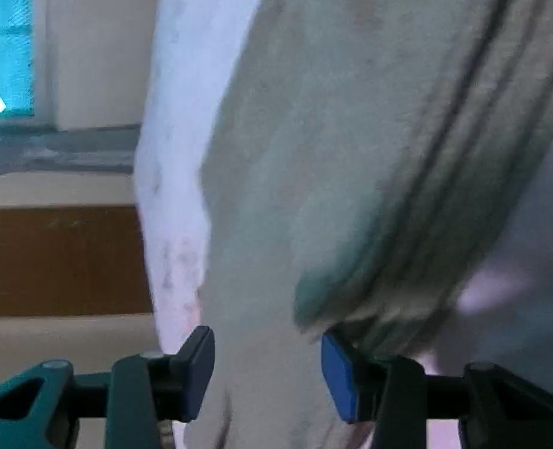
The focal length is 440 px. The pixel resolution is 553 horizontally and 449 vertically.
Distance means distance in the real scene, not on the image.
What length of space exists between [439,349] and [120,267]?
2.398m

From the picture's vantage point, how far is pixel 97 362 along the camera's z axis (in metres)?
2.398

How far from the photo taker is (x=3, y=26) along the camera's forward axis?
1.472 meters

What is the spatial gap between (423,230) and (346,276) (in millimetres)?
30

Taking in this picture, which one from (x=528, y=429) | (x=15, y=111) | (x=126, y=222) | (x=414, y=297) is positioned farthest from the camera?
(x=126, y=222)

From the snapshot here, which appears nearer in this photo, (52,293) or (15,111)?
(15,111)

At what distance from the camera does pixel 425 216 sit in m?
0.119

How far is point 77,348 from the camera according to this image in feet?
7.998

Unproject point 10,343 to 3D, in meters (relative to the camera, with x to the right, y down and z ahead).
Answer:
(-1.636, 0.719, 2.322)

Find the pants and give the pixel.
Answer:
(398,80)

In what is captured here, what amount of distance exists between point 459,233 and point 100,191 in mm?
2078

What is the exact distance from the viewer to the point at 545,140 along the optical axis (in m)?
0.088

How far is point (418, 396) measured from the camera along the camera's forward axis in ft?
0.258

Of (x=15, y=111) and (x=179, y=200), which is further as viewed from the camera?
(x=15, y=111)

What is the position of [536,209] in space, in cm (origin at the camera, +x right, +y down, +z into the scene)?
(6.1, -0.4, 9.2)

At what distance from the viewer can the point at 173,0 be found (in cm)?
74.4

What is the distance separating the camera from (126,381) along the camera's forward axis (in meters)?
0.084

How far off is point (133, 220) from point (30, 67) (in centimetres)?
91.4
